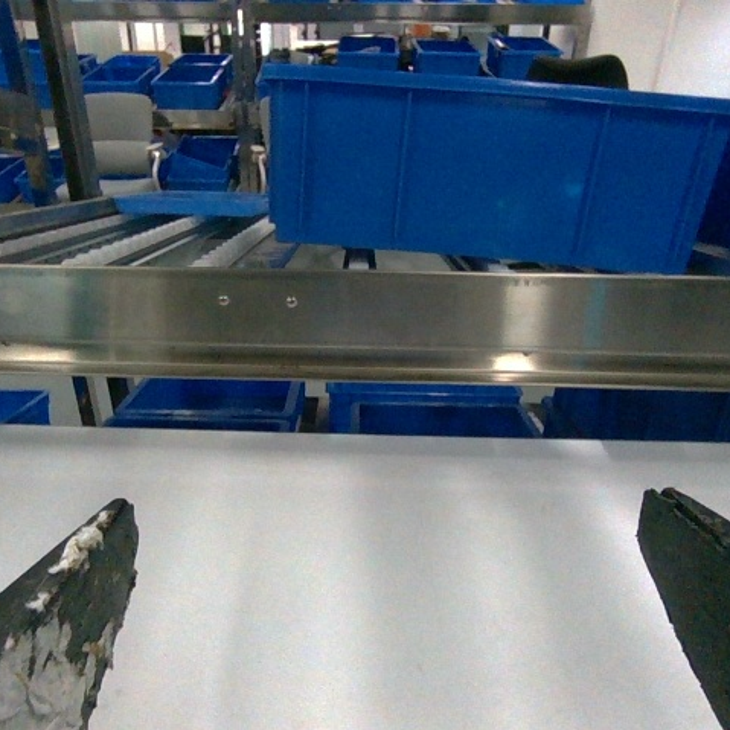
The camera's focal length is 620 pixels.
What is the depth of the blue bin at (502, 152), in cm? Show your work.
Physical size ≈ 16.9 cm
Edges: (493, 258), (509, 80)
Size in the image = √((509 - 493)² + (258 - 80)²) = 179 px
Distance from the camera = focal length · physical size / size in the image = 620 · 16.9 / 179 = 58.5 cm
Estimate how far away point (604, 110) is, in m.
0.576
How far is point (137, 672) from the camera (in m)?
0.375
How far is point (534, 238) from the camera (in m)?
0.633
